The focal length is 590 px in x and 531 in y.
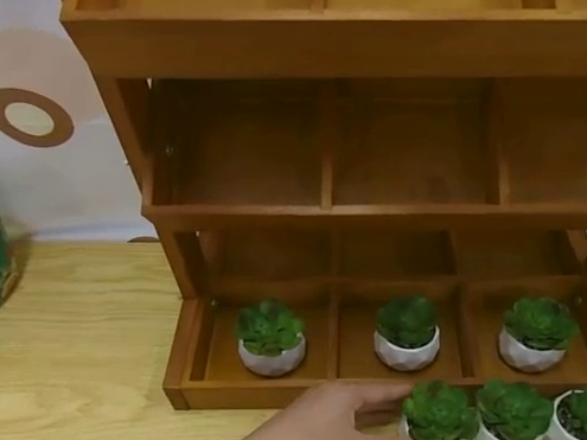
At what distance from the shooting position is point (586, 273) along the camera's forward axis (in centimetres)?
56.2

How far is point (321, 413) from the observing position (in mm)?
414

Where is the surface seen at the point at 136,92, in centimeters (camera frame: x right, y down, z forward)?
(-11.5, -10.3, 46.5)

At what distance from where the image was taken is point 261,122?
49.5cm

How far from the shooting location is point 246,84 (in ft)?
1.636

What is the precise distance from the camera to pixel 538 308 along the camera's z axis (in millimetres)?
523

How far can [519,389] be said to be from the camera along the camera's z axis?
18.27 inches

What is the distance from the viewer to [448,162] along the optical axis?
18.47 inches

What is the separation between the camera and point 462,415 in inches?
17.88

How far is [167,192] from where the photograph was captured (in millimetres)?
496

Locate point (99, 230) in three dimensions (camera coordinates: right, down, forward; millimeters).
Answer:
(-224, 16, 717)
